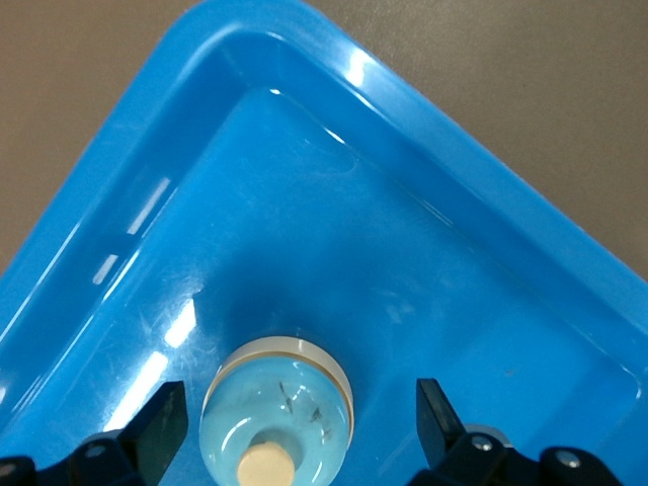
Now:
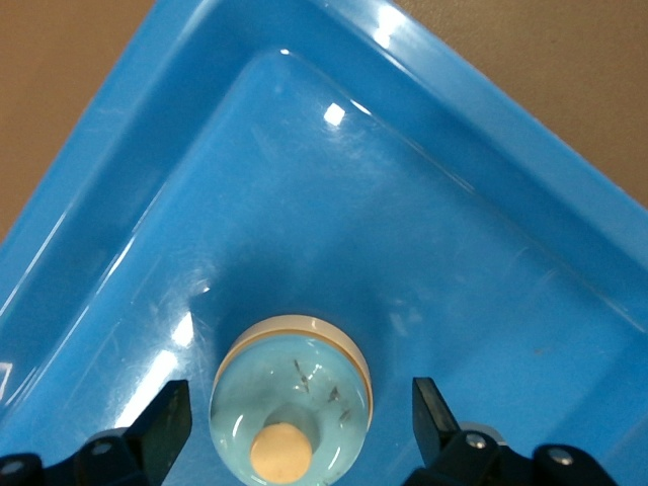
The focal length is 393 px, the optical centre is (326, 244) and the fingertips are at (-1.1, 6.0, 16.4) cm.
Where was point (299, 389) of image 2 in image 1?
[284, 409]
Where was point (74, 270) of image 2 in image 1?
[83, 280]
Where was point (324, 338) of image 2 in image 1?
[308, 360]
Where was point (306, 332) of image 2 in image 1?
[292, 354]
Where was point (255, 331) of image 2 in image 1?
[245, 351]
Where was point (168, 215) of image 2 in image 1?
[164, 238]
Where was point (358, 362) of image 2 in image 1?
[341, 383]
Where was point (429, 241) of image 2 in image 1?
[406, 264]
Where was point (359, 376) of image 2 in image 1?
[341, 395]
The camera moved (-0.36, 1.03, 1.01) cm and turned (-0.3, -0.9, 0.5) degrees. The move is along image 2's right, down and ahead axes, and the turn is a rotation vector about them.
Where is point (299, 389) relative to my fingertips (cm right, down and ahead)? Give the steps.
Same point in image 1: (284, 409)
Lens distortion: small
Corrected for the turn = (284, 409) rotated by (0.3, 0.9, -0.5) degrees = (292, 407)
Disparity in y = 407 - 389 = 18 px
Pixels from centre = 407 - 244 = 163 px
Depth = (focal length * move down - pixels from centre * move ahead) / disparity = (393 * 1.03 - 163 * 1.01) / 18 = (404.79 - 164.63) / 18 = 240.16 / 18 = 13.3 cm
Right of the camera = (x - centre x) * depth / focal length = (299 - 326) * 13.3 / 393 = -0.9 cm
Down from the camera = (y - centre y) * depth / focal length = (389 - 244) * 13.3 / 393 = 4.9 cm
From the fingertips = (right, down, depth) - fingertips = (-0.9, 4.9, 13.3) - (-1.1, 6.0, 16.4) = (0.2, -1.1, -3.1) cm
Between the fingers? maybe
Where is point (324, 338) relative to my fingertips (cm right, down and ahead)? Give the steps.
Same point in image 1: (308, 360)
Lens distortion: small
Corrected for the turn = (308, 360) rotated by (0.3, 0.9, -0.5) degrees = (315, 358)
Disparity in y = 358 - 338 = 20 px
Pixels from centre = 358 - 244 = 114 px
Depth = (focal length * move down - pixels from centre * move ahead) / disparity = (393 * 1.03 - 114 * 1.01) / 20 = (404.79 - 115.14) / 20 = 289.65 / 20 = 14.5 cm
Right of the camera = (x - centre x) * depth / focal length = (324 - 326) * 14.5 / 393 = -0.1 cm
Down from the camera = (y - centre y) * depth / focal length = (338 - 244) * 14.5 / 393 = 3.5 cm
From the fingertips = (right, down, depth) - fingertips = (-0.1, 3.5, 14.5) - (-1.1, 6.0, 16.4) = (1.0, -2.5, -1.9) cm
Between the fingers? no
